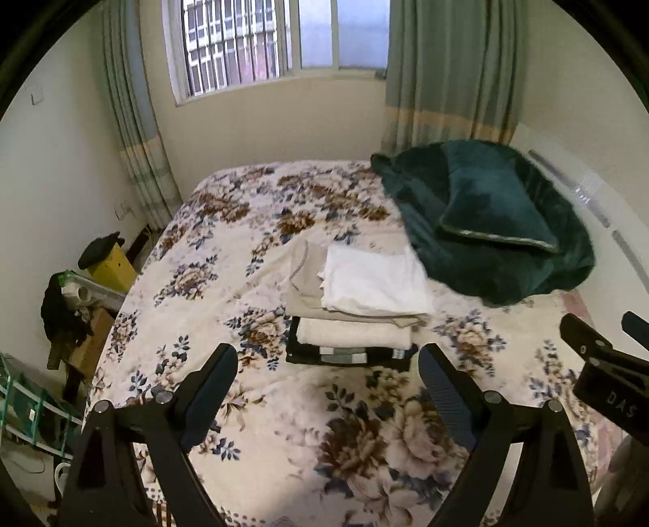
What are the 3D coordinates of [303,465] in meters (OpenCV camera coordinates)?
(-0.039, 0.329, 0.334)

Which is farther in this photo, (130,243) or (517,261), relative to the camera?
(130,243)

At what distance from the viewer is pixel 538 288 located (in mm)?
541

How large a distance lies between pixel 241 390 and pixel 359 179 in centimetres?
85.8

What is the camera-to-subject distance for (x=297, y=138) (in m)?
1.18

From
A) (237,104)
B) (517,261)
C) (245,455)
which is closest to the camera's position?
(245,455)

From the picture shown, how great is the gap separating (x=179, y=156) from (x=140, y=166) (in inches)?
10.20

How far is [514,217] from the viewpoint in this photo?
480 mm

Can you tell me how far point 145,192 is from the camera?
1.22 metres

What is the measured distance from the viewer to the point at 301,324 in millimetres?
414

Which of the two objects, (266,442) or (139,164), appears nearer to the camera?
(266,442)

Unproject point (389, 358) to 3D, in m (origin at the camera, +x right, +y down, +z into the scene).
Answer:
(0.120, 0.160, 0.444)

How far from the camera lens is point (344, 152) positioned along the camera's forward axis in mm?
1224

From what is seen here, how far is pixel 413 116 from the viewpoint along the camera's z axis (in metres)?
0.99

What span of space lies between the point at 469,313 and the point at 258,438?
1.793ft

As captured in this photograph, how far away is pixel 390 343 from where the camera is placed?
0.42 meters

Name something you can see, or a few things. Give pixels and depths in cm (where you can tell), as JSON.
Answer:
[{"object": "green blanket", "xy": [507, 276], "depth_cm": 49.4}, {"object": "bed", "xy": [211, 260], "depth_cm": 68.2}, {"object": "window", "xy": [280, 41]}, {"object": "green pillow", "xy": [491, 207], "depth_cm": 51.5}]

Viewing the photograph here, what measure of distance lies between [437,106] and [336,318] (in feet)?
3.86
